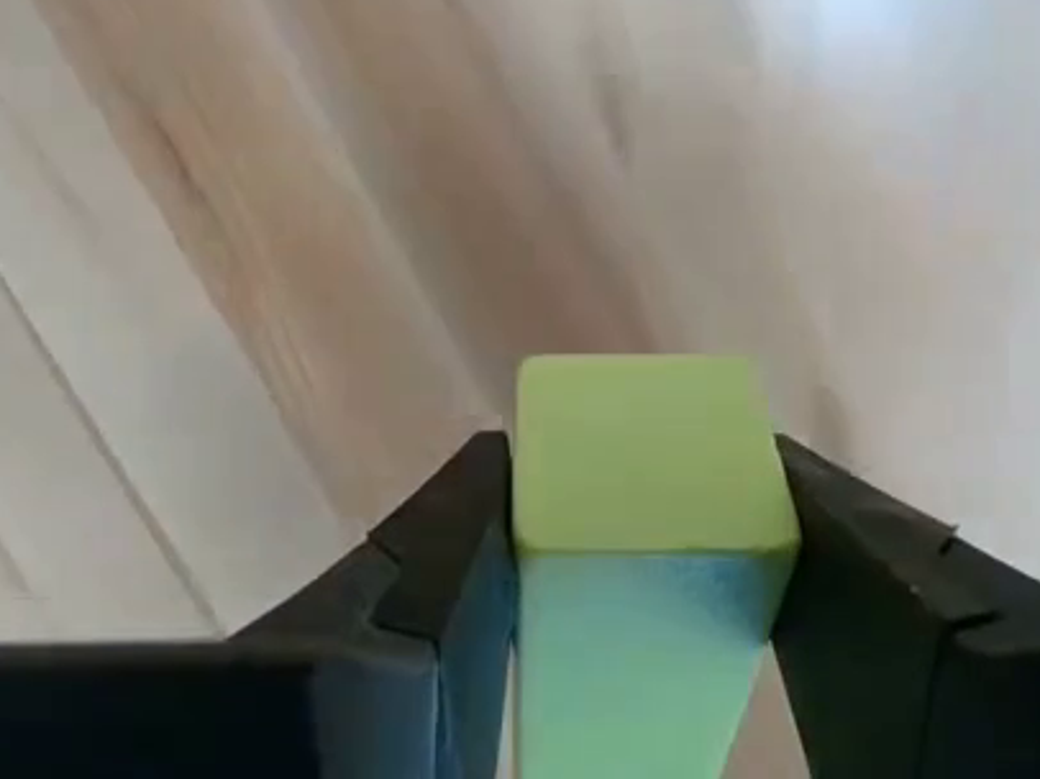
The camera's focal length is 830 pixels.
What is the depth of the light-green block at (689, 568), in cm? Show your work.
True span ≈ 2.8 cm
Edges: (518, 568), (792, 568)
Apparent span = 792 − 518 = 274 px
Distance from the camera = focal length × true span / apparent span = 830 × 2.8 / 274 = 8.5 cm
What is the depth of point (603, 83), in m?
0.147
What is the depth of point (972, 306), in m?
0.145
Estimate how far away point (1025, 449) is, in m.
0.149
